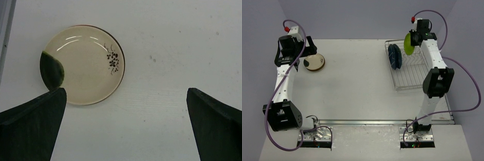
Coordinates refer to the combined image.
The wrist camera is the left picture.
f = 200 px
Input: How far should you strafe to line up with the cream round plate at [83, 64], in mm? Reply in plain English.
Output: Just about 90 mm to the left.
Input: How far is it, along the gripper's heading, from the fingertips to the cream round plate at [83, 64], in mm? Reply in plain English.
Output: That'd be 172 mm.
